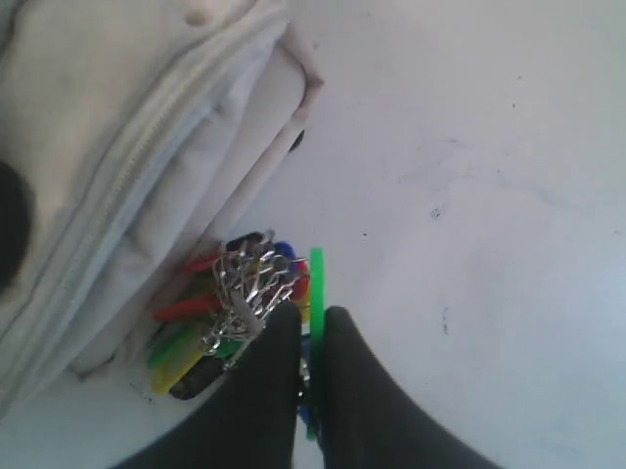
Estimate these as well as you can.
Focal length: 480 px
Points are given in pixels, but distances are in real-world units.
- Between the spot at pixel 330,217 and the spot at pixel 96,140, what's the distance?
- They're about 18.2 centimeters apart.
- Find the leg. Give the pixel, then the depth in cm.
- I don't see a leg.
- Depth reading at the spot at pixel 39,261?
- The spot at pixel 39,261 sits about 13.3 centimeters away.
